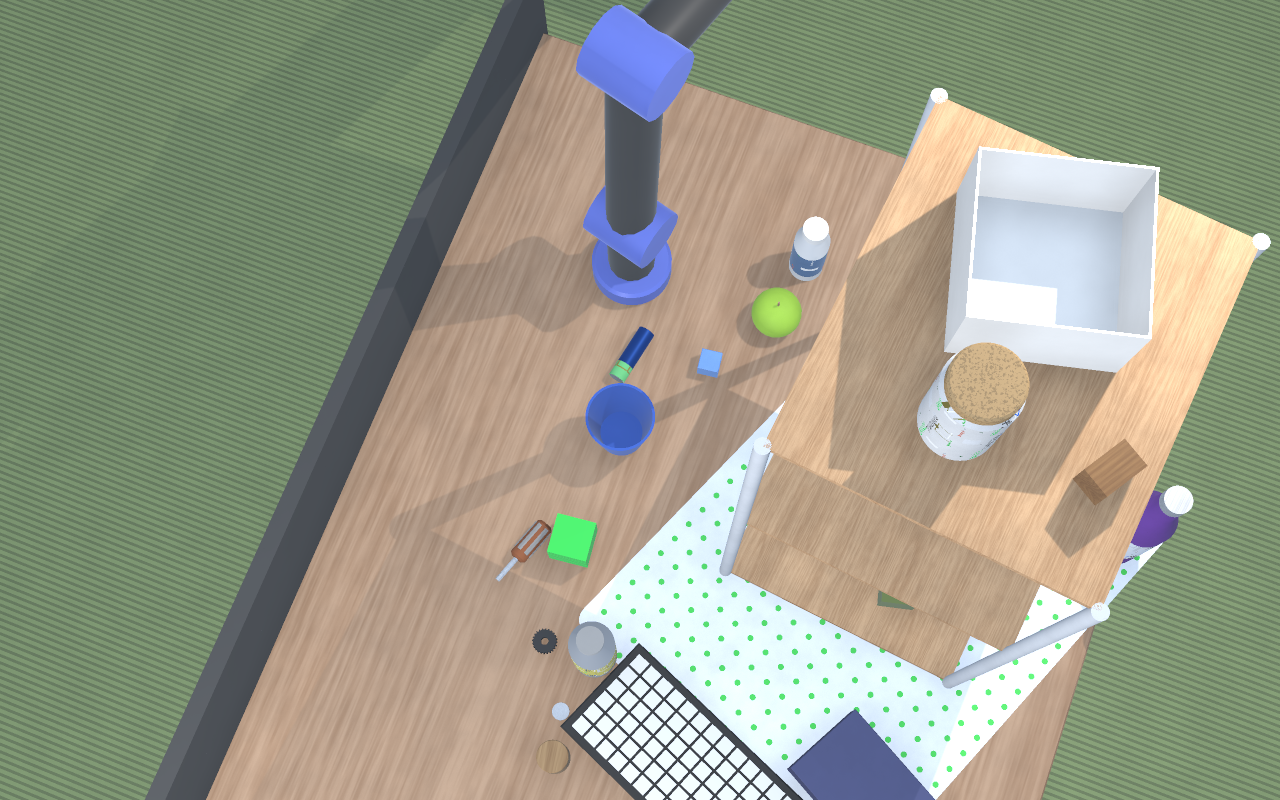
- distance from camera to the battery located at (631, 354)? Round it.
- around 187 centimetres
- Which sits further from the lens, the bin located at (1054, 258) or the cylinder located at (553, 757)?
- the cylinder
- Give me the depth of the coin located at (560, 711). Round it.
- around 178 centimetres
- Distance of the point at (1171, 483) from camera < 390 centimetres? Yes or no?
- yes
